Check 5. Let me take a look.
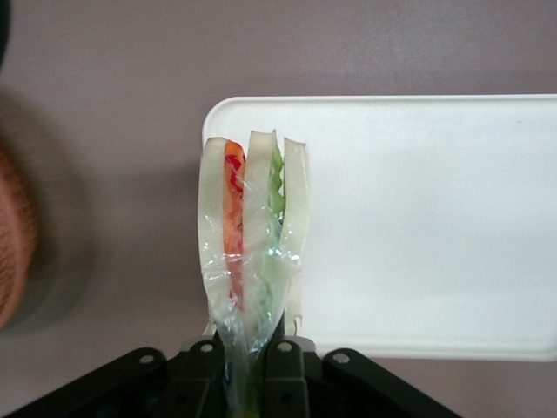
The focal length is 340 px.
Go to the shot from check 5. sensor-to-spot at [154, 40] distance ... 11.8 inches
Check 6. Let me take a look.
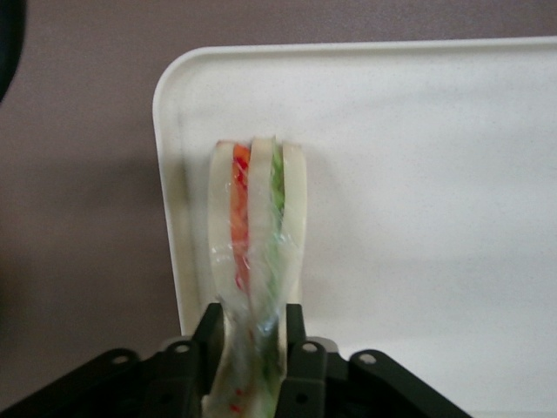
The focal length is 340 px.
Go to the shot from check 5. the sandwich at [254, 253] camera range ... 5.0 inches
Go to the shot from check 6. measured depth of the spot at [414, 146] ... 7.6 inches
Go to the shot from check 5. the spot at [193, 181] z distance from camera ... 13.2 inches
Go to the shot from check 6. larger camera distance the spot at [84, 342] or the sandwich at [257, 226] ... the spot at [84, 342]
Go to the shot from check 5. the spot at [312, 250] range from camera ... 13.6 inches
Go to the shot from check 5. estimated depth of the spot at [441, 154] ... 12.2 inches
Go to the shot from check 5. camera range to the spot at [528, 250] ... 13.1 inches
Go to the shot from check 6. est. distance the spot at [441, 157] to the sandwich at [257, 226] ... 4.7 inches
